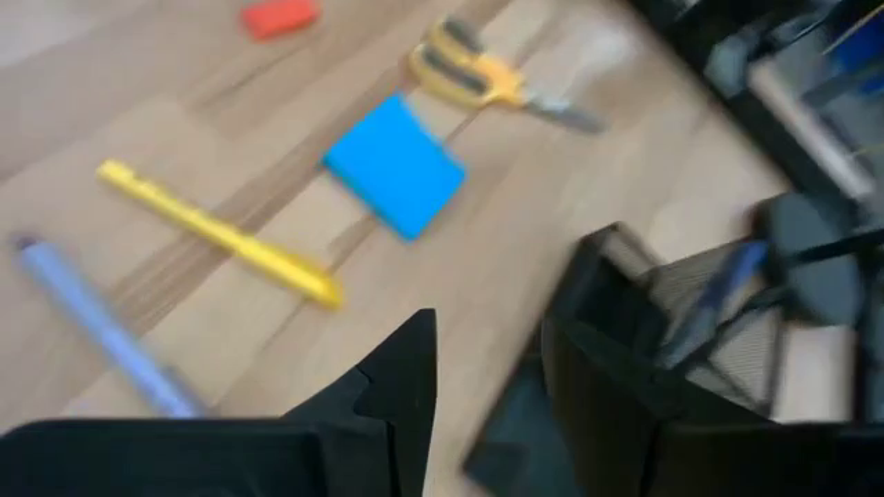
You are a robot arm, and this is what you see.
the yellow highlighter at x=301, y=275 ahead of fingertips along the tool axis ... 128 millimetres.
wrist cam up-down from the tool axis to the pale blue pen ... Down: 79 millimetres.
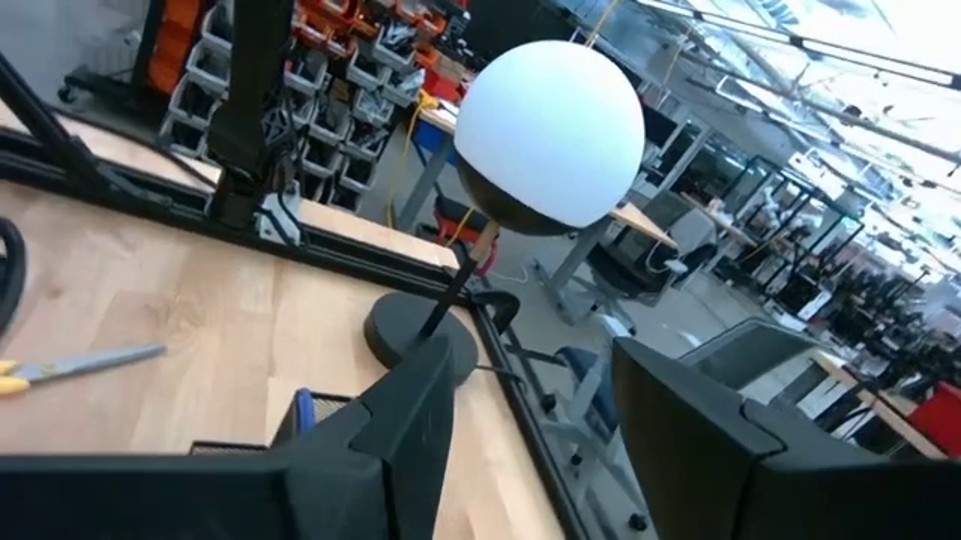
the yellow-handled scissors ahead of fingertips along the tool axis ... 203 millimetres.
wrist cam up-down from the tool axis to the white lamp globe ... Up: 19 millimetres.
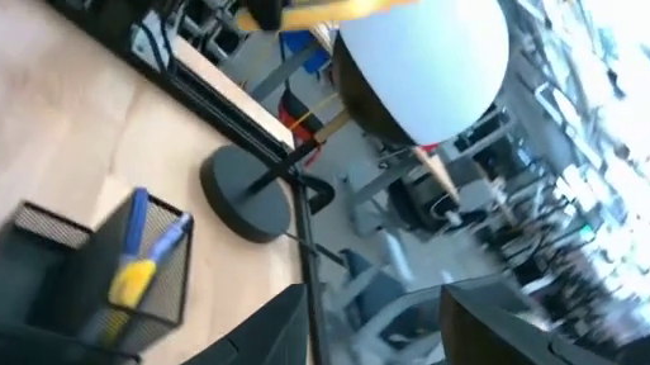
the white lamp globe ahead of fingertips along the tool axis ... 354 millimetres.
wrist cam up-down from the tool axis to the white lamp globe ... Up: 82 millimetres.
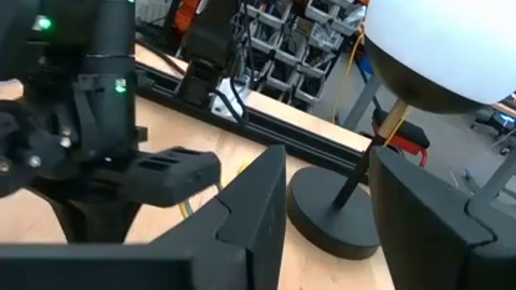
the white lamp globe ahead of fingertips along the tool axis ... 303 millimetres.
